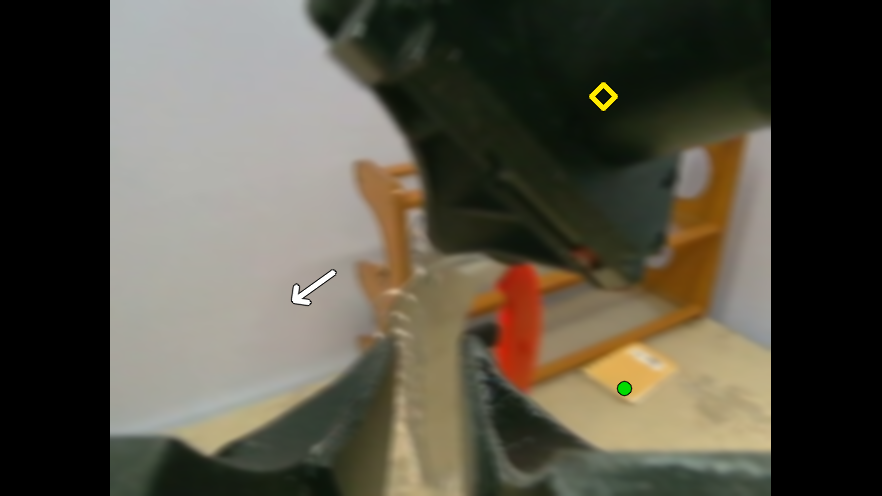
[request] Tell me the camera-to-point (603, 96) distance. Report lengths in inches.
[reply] Point (603, 96) sits about 4 in away.
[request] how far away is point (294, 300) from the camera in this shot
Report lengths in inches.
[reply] Estimated at 27 in.
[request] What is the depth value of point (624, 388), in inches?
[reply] About 26 in from the camera.
